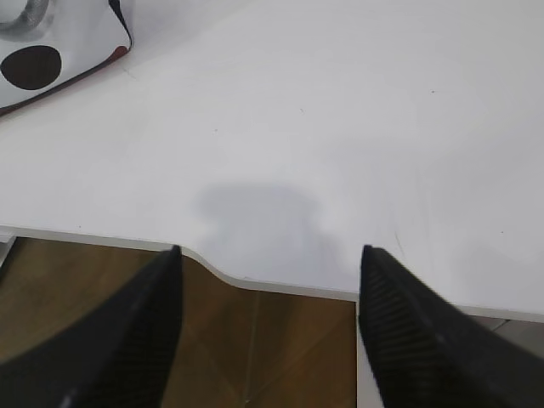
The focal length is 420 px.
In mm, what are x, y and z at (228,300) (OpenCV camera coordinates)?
(-127, 311, 1160)

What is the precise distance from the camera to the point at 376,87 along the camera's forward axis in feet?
1.542

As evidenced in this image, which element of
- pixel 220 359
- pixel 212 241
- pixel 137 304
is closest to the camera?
pixel 137 304

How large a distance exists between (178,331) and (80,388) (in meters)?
0.057

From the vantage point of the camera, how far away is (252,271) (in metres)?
0.336

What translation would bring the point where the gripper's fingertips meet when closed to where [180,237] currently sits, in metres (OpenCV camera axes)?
(-0.077, 0.016, 0.229)

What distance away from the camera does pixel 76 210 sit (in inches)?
14.20

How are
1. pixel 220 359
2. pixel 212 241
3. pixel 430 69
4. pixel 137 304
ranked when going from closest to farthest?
pixel 137 304
pixel 212 241
pixel 430 69
pixel 220 359

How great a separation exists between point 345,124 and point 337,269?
0.541 ft

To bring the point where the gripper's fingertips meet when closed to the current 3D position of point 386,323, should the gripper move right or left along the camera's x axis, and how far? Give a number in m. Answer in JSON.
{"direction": "right", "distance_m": 0.028}

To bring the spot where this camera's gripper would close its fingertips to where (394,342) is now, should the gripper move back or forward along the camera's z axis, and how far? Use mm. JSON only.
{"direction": "back", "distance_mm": 28}

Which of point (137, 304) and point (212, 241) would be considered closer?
point (137, 304)

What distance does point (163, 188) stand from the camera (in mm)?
378

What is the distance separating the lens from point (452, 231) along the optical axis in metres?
0.366

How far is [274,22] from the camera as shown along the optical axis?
1.745 ft

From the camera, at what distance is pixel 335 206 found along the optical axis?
0.375 m

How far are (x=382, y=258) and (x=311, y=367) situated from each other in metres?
1.058

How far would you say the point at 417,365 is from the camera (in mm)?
80

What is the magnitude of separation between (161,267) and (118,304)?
17 mm

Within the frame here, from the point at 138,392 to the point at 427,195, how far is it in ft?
1.144

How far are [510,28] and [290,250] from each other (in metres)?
0.442

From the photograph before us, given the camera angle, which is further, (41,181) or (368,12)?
(368,12)

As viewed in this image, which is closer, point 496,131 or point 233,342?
point 496,131

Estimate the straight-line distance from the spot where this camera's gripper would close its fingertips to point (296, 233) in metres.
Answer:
0.238

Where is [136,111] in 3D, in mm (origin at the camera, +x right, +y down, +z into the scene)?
(-141, -79, 430)

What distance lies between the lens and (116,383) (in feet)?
0.240

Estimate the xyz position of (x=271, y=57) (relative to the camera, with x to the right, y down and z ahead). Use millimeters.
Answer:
(-3, -154, 492)
